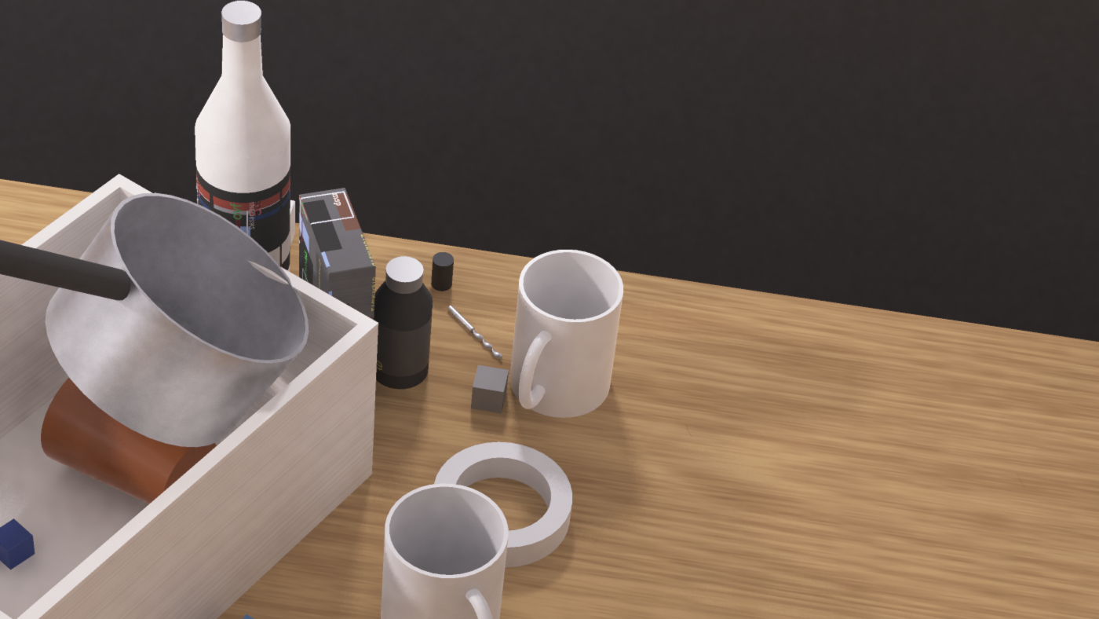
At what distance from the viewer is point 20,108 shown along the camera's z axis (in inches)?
93.16

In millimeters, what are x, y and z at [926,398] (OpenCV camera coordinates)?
(319, 75, 1993)

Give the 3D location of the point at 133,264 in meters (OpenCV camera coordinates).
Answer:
(-0.318, -0.034, 1.797)

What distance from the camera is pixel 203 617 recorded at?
1.747 meters

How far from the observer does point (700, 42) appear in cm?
220.0

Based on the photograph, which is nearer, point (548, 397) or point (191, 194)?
point (548, 397)

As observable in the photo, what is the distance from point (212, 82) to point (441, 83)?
0.229m

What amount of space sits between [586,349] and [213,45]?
0.598m

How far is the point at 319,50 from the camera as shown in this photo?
226.5cm

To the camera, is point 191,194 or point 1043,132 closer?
point 1043,132

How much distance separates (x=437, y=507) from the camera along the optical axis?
68.65 inches

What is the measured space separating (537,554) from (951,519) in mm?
342

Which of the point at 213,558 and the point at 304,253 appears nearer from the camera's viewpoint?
the point at 213,558

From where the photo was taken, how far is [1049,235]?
230.6cm

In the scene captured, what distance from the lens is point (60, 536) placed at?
5.926 feet

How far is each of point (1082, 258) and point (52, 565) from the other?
1077 mm

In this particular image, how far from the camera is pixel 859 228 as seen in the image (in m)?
2.331
